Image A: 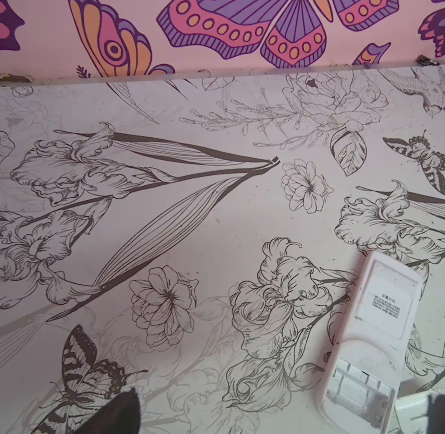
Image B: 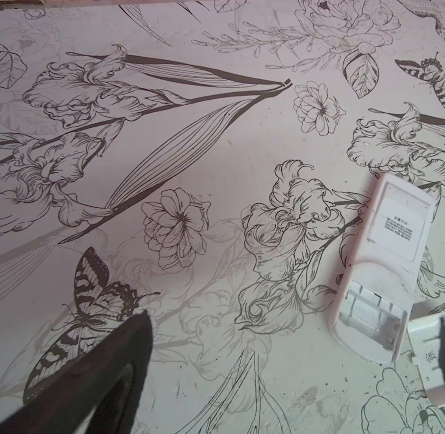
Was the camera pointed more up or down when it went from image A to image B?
down
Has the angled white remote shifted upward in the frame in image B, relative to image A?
yes
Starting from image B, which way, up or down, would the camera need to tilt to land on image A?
up
